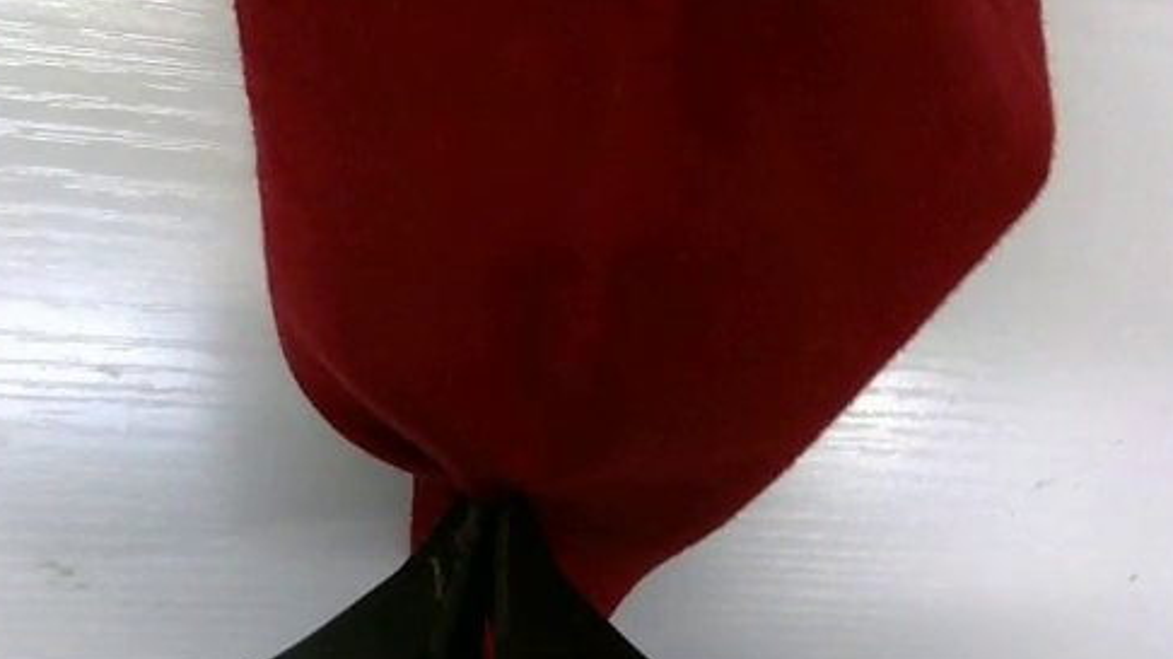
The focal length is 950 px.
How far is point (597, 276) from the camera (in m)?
0.13
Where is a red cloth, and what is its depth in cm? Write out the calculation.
Pixel: (645, 117)
Endpoints: (264, 216), (1014, 216)
Span in pixels = 1014 - 264 = 750 px
True span: about 10.6 cm
Distance = focal length * true span / span in pixels = 950 * 10.6 / 750 = 13.4 cm
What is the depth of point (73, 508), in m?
0.14
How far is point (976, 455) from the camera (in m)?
0.17
